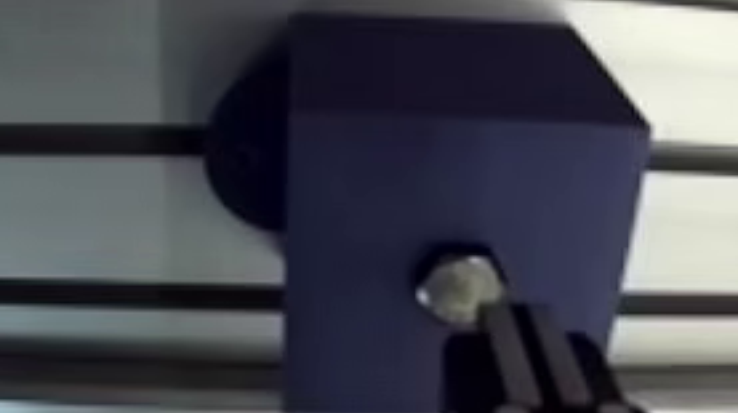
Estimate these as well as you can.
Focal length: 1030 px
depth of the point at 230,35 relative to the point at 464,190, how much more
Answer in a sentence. The depth gap between the point at 464,190 and the farther point at 230,35 is 5.3 cm.
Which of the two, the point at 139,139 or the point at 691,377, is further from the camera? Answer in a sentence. Of the two, the point at 139,139 and the point at 691,377, the farther is the point at 691,377.
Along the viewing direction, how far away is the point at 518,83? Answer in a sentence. The point at 518,83 sits 22.2 cm from the camera.
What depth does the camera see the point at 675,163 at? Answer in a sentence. From where the picture was taken, the point at 675,163 is about 29.2 cm away.
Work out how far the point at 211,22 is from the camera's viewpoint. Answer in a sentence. The estimated depth of the point at 211,22 from the camera is 26.0 cm.
